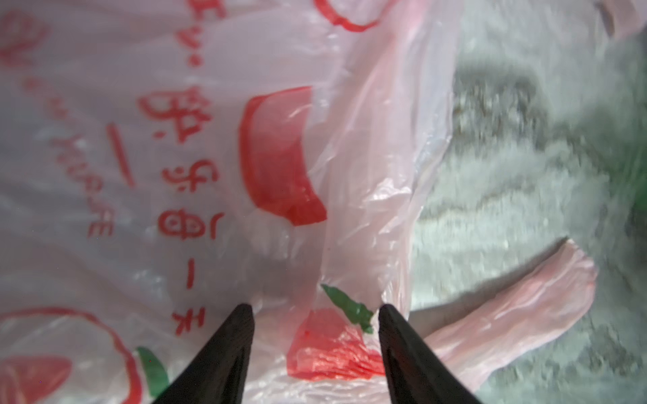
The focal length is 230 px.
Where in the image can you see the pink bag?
(368, 122)

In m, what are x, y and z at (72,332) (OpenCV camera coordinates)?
(-0.086, 0.046, 0.079)

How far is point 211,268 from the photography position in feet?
0.30

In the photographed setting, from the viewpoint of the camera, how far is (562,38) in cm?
14.1

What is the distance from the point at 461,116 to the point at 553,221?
0.386 feet

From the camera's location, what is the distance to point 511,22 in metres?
0.13

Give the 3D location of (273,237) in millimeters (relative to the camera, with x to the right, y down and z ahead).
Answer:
(-20, 19, 98)

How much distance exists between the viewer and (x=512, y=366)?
17.4cm

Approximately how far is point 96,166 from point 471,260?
192 mm

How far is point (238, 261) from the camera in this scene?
95 millimetres

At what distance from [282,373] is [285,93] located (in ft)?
0.37

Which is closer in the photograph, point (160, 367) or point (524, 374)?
point (160, 367)

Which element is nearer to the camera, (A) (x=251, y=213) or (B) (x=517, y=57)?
(A) (x=251, y=213)

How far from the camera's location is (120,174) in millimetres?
80

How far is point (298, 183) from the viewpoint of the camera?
0.10m

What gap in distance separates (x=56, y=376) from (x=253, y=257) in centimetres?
7.4

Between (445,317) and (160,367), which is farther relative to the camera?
(445,317)

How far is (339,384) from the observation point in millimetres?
114
